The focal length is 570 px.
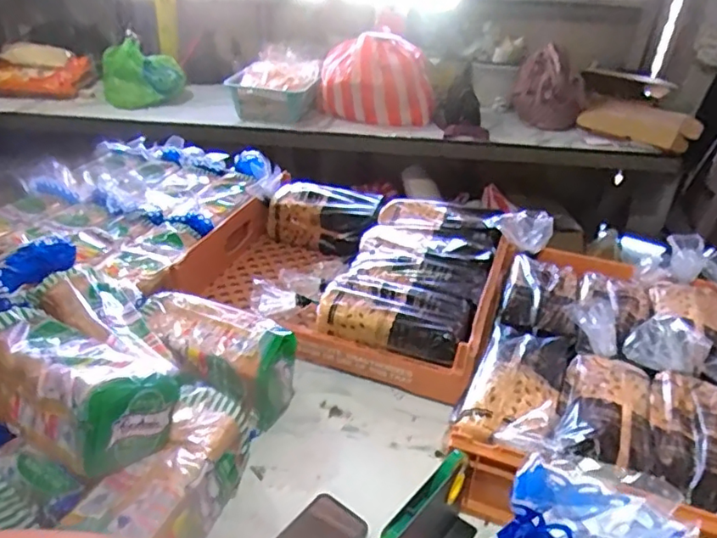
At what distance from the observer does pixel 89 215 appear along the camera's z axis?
3.687 feet

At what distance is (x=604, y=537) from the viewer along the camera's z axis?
0.32 metres

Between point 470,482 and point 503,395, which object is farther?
point 503,395

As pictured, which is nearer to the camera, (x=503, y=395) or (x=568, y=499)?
(x=568, y=499)

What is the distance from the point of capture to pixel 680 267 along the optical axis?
1.04 m

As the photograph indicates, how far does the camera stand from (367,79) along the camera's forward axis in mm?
2161

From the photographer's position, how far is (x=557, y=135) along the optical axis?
6.989 feet

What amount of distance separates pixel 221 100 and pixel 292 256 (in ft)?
4.26

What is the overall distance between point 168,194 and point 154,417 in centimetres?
69.1

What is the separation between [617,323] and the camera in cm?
94.6

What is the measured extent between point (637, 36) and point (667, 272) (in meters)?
1.82

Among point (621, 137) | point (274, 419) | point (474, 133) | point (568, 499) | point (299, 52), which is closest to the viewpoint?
point (568, 499)

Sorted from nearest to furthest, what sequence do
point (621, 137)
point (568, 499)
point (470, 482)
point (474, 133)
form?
point (568, 499), point (470, 482), point (621, 137), point (474, 133)

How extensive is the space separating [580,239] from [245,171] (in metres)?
1.55

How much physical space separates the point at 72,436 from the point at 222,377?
229 mm

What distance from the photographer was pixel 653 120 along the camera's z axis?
2.07m

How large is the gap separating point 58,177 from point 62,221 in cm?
27.7

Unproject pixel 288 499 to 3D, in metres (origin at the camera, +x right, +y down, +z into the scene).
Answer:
(-0.095, 0.309, 0.764)

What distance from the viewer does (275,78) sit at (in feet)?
7.57

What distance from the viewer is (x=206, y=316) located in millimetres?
905

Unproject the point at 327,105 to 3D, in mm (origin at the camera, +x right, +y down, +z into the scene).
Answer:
(-121, -632, 2216)

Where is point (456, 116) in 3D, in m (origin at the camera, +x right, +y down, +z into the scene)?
(0.417, -0.652, 2.491)
